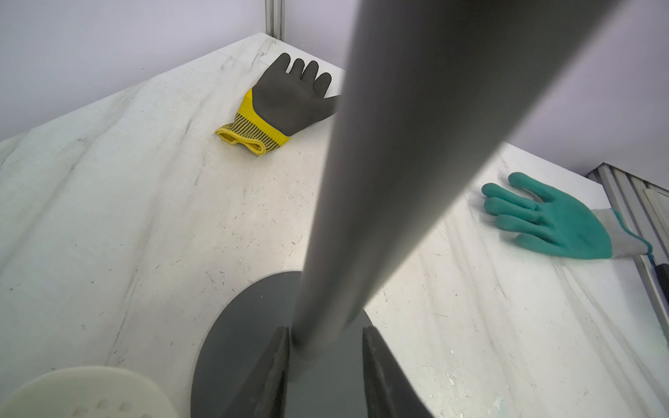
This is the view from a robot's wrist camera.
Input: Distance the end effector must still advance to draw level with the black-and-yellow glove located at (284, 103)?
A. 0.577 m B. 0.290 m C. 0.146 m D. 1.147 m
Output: B
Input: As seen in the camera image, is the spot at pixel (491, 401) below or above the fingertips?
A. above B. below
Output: B
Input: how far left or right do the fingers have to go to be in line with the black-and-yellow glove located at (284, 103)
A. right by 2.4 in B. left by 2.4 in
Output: B
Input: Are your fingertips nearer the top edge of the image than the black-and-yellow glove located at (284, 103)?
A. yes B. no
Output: B
